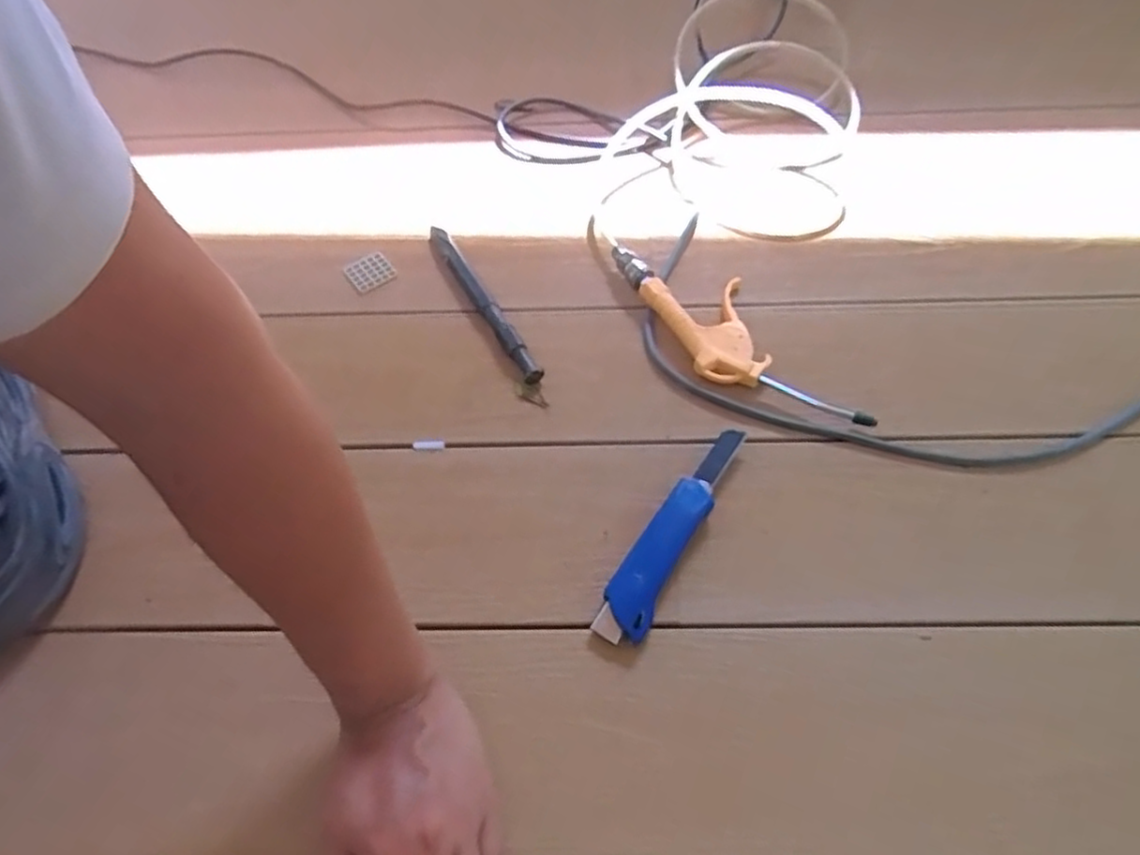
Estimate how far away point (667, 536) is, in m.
0.509
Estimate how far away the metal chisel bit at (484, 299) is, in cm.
65.8
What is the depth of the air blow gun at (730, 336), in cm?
61.4
